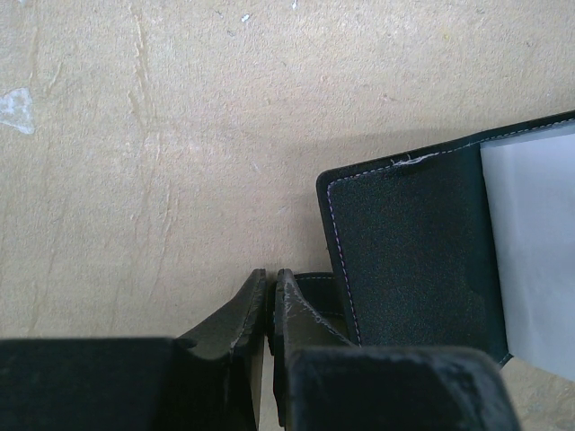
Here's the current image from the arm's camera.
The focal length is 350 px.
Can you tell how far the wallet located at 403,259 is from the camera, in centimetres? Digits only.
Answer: 13.6
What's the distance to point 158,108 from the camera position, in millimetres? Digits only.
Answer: 140
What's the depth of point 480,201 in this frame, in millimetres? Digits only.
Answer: 141
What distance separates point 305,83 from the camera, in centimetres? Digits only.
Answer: 14.1
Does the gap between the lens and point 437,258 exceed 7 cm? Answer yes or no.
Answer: Yes
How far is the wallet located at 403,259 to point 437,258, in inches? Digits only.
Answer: 0.6
